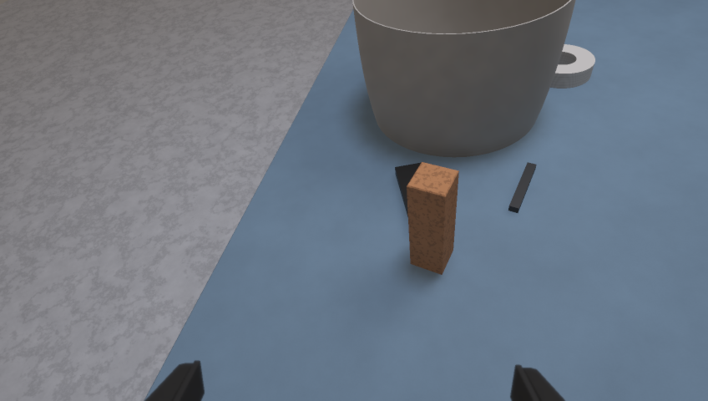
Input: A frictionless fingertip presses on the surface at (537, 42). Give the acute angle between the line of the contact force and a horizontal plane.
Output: Roughly 1 deg.
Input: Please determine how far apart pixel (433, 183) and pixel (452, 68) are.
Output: Roughly 12.4 cm.
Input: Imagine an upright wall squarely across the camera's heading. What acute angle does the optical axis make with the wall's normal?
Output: Roughly 45 deg.
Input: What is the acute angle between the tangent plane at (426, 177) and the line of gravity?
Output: Roughly 90 deg.
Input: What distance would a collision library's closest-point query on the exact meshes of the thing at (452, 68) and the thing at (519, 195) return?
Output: Roughly 3.2 cm.
